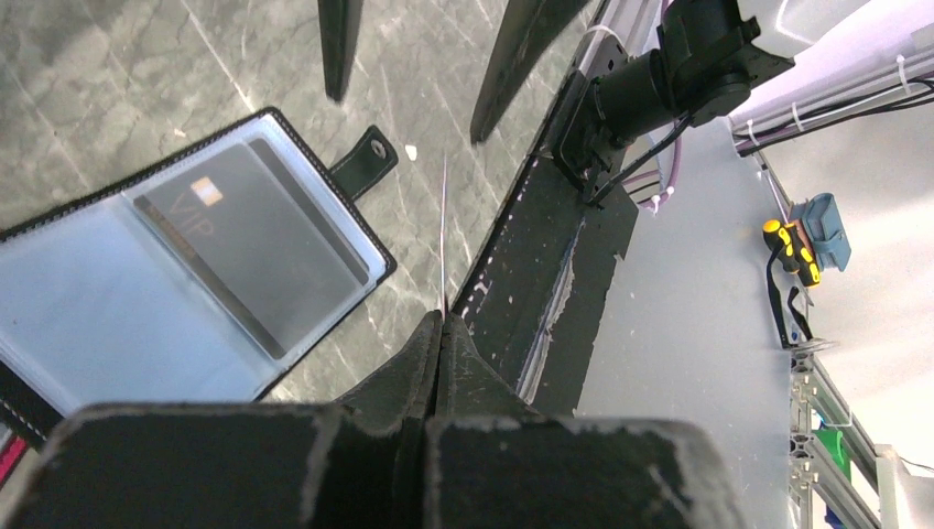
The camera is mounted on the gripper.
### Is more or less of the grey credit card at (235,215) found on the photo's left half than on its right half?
more

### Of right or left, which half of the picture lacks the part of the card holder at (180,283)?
right

